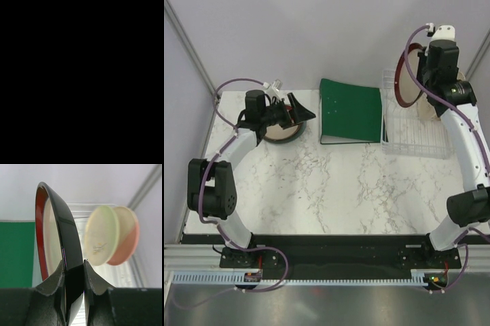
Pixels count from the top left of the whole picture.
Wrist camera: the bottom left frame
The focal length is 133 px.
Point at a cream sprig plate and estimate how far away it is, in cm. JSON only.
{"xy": [100, 235], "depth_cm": 46.5}
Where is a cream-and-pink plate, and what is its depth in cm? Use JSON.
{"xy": [129, 238], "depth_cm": 40.5}
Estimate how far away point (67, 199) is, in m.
0.489
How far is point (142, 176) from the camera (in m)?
0.444
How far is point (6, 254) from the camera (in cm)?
47.7
